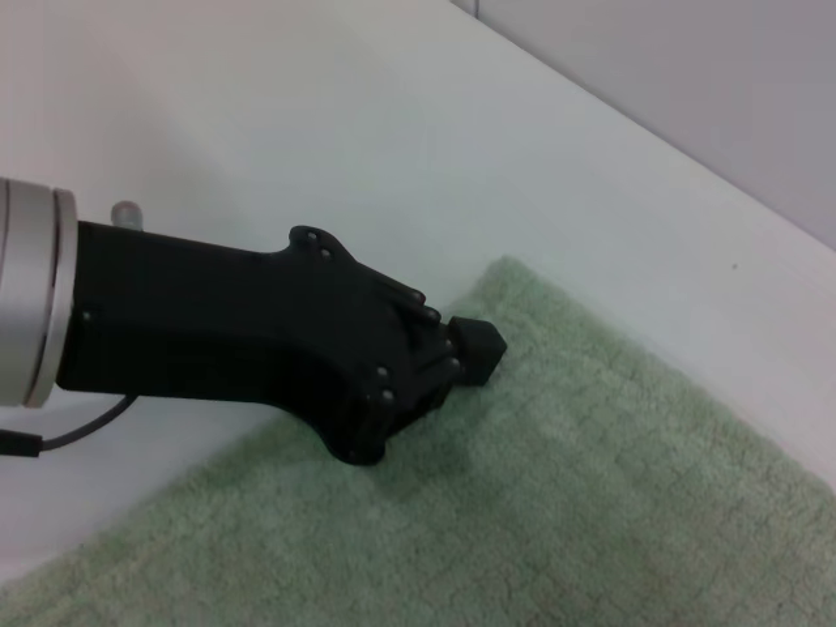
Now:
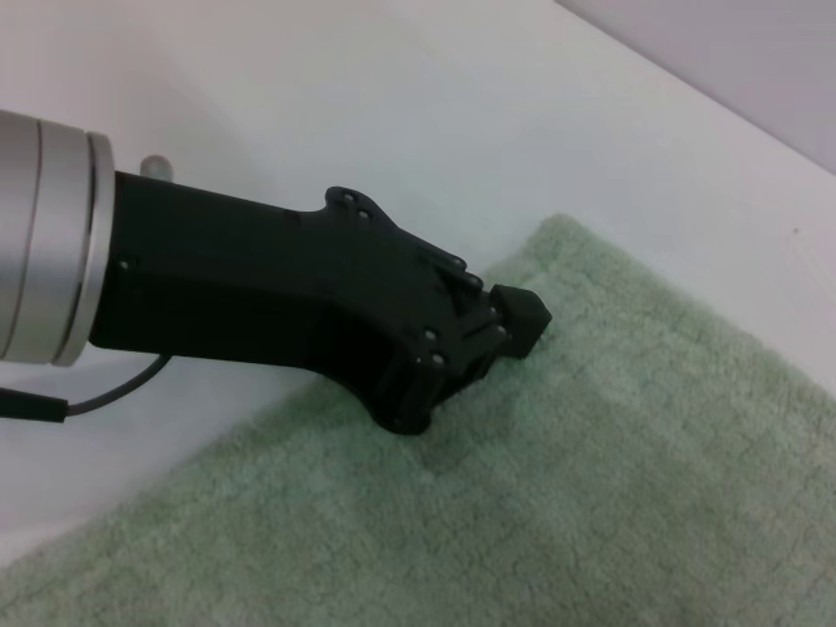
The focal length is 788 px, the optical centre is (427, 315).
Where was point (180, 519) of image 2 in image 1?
[138, 557]
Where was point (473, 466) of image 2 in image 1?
[416, 502]
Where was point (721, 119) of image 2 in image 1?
[667, 159]
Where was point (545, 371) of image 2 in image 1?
[488, 409]
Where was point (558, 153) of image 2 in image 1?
[510, 194]
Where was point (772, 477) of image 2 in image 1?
[697, 509]
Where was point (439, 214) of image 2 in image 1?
[395, 256]
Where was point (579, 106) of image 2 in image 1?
[532, 148]
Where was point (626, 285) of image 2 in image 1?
[567, 324]
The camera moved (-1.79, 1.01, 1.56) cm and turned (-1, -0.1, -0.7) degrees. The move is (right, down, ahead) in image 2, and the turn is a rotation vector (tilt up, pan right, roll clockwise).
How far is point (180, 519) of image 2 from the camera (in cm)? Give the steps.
Match in image 1: (138, 557)
Lens distortion: small
Without the rotation = (138, 557) rotated by (1, 0.1, 0.7) degrees = (138, 538)
Disparity in x = 138 - 180 = -42 px
Pixels from centre = 138 - 427 = -289 px
Depth = (focal length * move right - pixels from centre * move ahead) / disparity = (788 * (-1.79) - (-289) * 1.56) / (-42) = (-1410.52 - (-450.84)) / (-42) = -959.68 / (-42) = 22.8 cm
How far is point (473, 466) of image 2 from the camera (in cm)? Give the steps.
Match in image 1: (416, 502)
Lens distortion: small
Without the rotation = (416, 502) rotated by (1, 0.1, 0.7) degrees = (415, 487)
Disparity in x = 415 - 473 = -58 px
Pixels from centre = 415 - 427 = -12 px
Depth = (focal length * move right - pixels from centre * move ahead) / disparity = (788 * (-1.79) - (-12) * 1.56) / (-58) = (-1410.52 - (-18.72)) / (-58) = -1391.8 / (-58) = 24.0 cm
